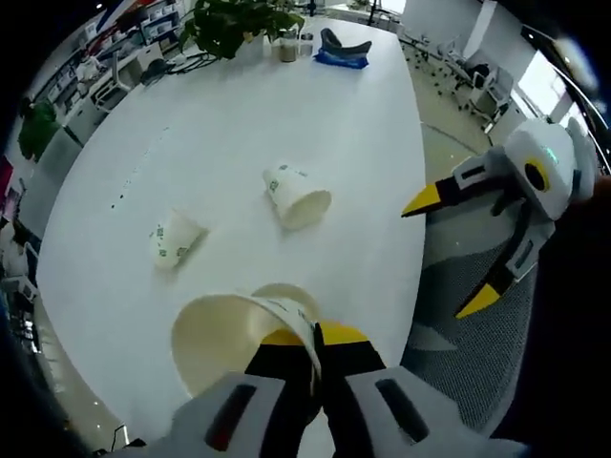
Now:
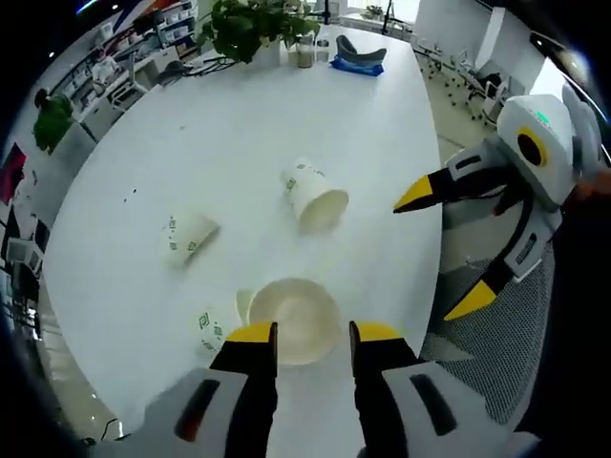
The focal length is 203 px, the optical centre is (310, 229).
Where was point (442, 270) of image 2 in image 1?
[425, 265]
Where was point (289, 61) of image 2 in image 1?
[273, 55]
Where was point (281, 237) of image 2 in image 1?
[265, 238]
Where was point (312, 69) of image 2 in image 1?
[296, 63]
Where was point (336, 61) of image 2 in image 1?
[320, 55]
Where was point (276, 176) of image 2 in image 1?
[258, 175]
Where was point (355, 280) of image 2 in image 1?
[339, 278]
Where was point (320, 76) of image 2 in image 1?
[303, 71]
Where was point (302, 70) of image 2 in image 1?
[285, 64]
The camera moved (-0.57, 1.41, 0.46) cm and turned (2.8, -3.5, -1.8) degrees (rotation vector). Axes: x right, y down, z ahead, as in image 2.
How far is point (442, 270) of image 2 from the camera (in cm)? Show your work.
Same point in image 1: (425, 265)
Lens distortion: too large to triangulate
Depth by eye ≈ 31.7 cm
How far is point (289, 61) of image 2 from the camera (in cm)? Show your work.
Same point in image 1: (273, 55)
Lens distortion: too large to triangulate
Depth by eye ≈ 54.5 cm
